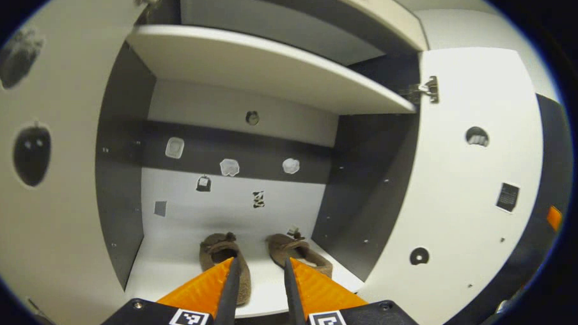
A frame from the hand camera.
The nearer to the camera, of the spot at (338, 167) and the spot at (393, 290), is the spot at (393, 290).
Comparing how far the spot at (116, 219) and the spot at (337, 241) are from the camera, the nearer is the spot at (116, 219).
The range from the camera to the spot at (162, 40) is 17.0 centimetres.
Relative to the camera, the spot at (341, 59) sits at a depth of 49.4 centimetres.
